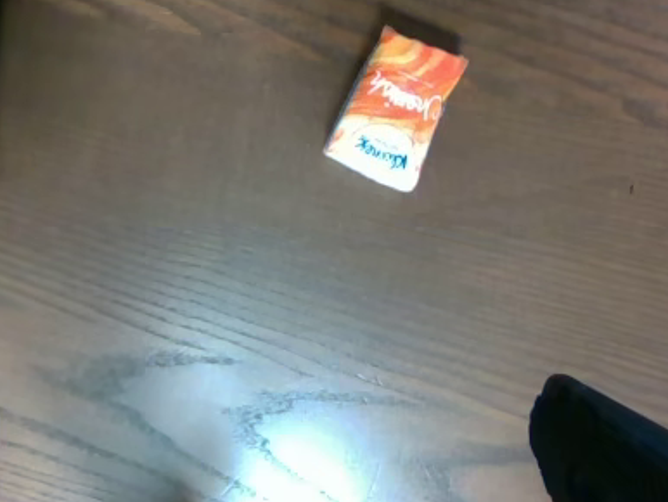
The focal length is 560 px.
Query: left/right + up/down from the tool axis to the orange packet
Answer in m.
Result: 0.077 meters to the right, 0.008 meters up
